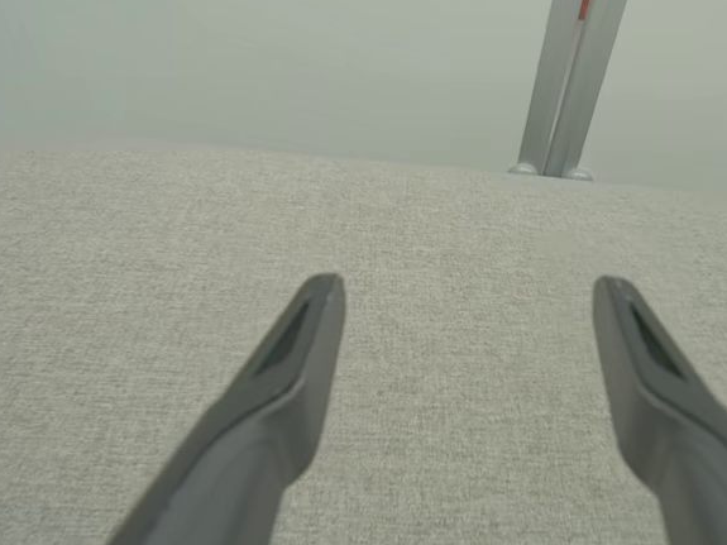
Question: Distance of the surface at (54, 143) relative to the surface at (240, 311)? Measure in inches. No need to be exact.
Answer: 9 inches

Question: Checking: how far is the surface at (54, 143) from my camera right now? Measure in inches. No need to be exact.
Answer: 16 inches

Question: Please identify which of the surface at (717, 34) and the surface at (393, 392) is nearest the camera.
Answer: The surface at (393, 392)

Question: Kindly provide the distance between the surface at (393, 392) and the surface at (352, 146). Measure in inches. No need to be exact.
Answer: 20 inches

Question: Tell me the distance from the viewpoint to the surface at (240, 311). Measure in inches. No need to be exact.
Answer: 10 inches

